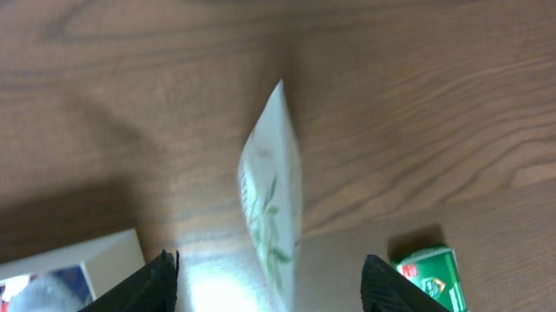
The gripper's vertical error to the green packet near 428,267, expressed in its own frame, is 13.0 centimetres down.
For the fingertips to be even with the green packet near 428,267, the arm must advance 14.6 centimetres.
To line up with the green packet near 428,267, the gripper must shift right.
